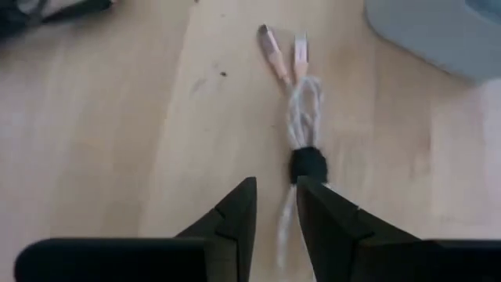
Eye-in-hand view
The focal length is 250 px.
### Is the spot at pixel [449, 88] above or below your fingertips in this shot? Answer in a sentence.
The spot at pixel [449, 88] appears above the fingertips in the shot.

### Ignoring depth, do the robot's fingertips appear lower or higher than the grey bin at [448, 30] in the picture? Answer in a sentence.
The robot's fingertips are lower in the picture.

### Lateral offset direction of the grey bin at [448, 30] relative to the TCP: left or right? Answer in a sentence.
Pretty sure it's right.

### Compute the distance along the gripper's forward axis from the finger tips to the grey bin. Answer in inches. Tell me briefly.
The grey bin: 2.9 inches.

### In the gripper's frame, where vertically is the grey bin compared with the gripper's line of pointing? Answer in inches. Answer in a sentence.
That's 2.6 inches up, gripper frame.

